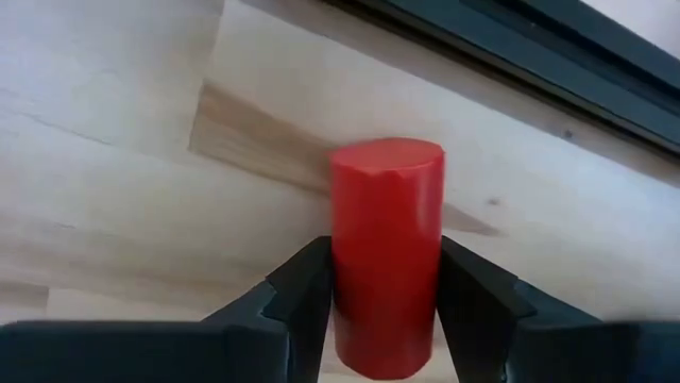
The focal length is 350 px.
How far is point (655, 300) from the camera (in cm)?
14.4
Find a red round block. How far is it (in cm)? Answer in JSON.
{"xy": [385, 250], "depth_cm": 8.2}
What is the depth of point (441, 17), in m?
0.083
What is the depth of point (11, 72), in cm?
7.6
